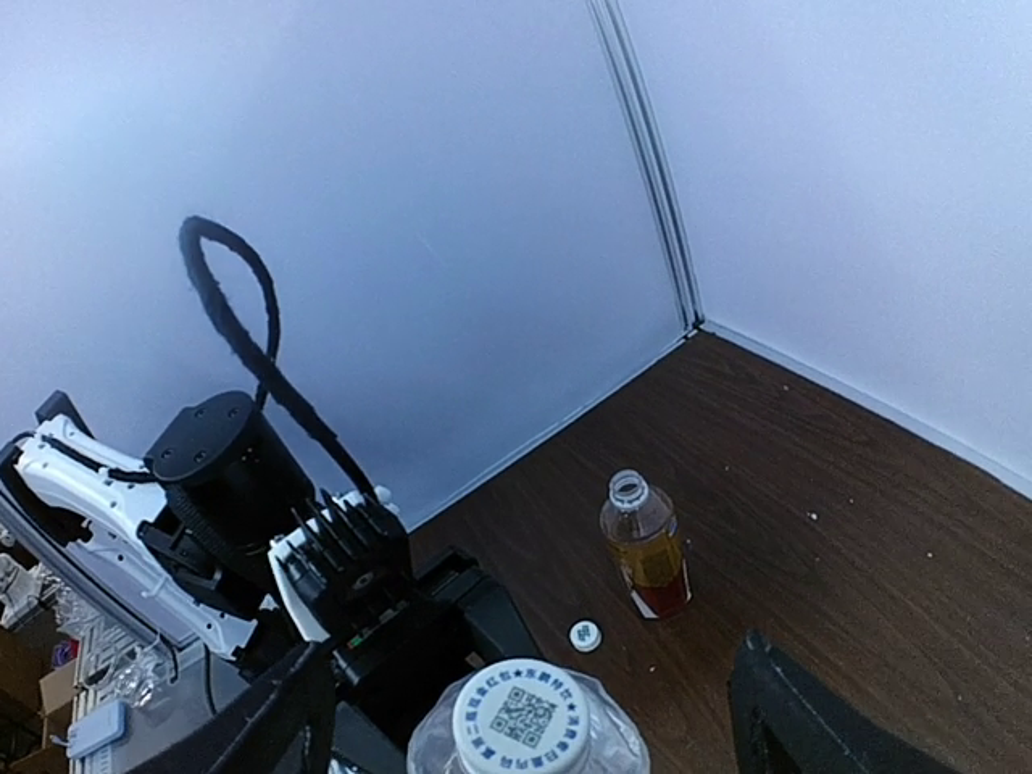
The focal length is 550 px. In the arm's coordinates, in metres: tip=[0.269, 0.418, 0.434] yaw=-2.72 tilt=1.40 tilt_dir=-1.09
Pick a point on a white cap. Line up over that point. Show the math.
White cap: at (521, 710)
Spot straight below the gripper: (556, 704)
Gap right in the image ~ -0.007 m
Gap up in the image ~ -0.001 m
Image right, in the arm's axes = (cos(yaw), sin(yaw)) = (cos(-2.72), sin(-2.72)) = (-0.912, -0.409)
Image up, in the arm's axes = (-sin(yaw), cos(yaw)) = (0.409, -0.912)
Move = gap right * image right + gap up * image up = -0.007 * (-0.912, -0.409) + (-0.001) * (0.409, -0.912) = (0.006, 0.004) m
Goal = tip + move = (0.269, 0.418) + (0.006, 0.004) = (0.275, 0.422) m
Length of the move = sqrt(0.006**2 + 0.004**2) = 0.007 m
Lined up already (within 0.02 m)? 0.007 < 0.02, so yes
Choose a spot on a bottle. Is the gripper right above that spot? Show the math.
Bottle: at (639, 520)
Spot straight below the gripper: (556, 704)
Gap right in the image ~ 0.007 m
Gap up in the image ~ 0.249 m
Image right, in the arm's axes = (cos(yaw), sin(yaw)) = (cos(-2.72), sin(-2.72)) = (-0.912, -0.409)
Image up, in the arm's axes = (-sin(yaw), cos(yaw)) = (0.409, -0.912)
Move = gap right * image right + gap up * image up = 0.007 * (-0.912, -0.409) + 0.249 * (0.409, -0.912) = (0.095, -0.230) m
Goal = tip + move = (0.269, 0.418) + (0.095, -0.230) = (0.364, 0.188) m
Length of the move = sqrt(0.095**2 + (-0.230)**2) = 0.249 m
Lined up (within 0.02 m)? 0.249 >= 0.02, so no
